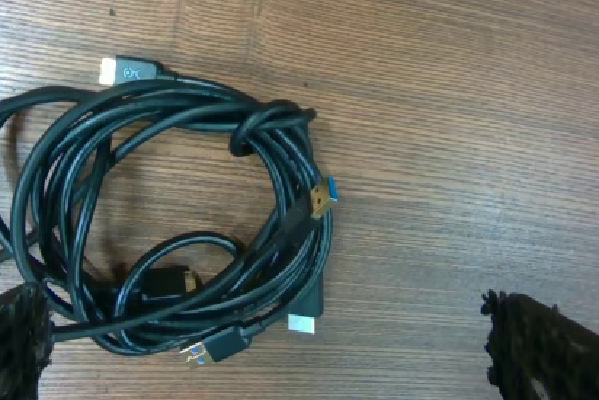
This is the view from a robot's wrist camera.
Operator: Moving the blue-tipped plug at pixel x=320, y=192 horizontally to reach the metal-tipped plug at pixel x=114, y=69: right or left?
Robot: left
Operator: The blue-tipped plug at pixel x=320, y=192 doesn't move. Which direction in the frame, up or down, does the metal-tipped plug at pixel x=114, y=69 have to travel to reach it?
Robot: down
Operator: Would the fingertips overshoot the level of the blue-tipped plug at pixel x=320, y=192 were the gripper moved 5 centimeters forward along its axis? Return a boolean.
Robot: false
